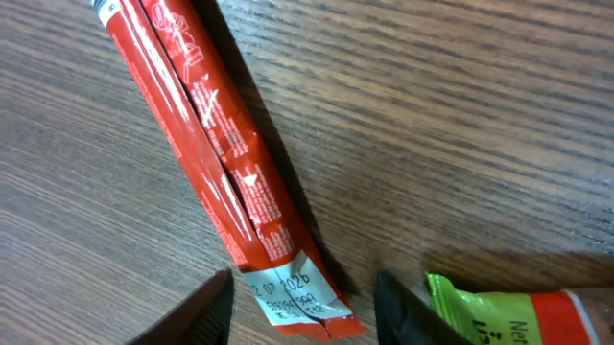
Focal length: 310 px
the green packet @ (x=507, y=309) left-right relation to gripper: Right
